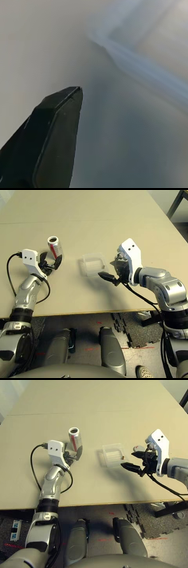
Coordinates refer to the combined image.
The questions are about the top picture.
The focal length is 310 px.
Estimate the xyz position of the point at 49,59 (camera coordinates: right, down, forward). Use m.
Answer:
(-0.033, -0.026, 0.246)

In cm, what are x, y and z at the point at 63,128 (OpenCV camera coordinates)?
(-0.9, 1.1, 10.4)

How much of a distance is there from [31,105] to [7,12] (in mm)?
97

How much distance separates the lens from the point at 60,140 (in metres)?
0.099

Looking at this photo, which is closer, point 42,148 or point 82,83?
point 42,148

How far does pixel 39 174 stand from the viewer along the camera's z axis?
0.267ft

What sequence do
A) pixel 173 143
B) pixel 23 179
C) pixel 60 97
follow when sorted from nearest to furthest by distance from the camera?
pixel 23 179 < pixel 60 97 < pixel 173 143

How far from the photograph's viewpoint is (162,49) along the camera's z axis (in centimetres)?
22.2

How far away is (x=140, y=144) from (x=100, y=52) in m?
0.077

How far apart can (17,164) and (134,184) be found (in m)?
0.121

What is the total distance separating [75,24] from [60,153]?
173mm

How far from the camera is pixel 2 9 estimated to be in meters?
0.285

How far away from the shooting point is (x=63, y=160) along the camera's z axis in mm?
101

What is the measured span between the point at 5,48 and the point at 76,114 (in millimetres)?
165

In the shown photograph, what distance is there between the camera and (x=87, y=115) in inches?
8.56

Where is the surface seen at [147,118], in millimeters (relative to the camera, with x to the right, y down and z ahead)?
(35, 16, 204)

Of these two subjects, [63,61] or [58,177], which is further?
[63,61]

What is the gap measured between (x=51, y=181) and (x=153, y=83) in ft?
0.452

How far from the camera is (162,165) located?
189mm

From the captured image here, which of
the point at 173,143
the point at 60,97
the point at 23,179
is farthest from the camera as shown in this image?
the point at 173,143

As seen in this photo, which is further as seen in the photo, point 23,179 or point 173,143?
point 173,143

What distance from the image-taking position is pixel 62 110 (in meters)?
0.104

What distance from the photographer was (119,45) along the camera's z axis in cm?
22.9
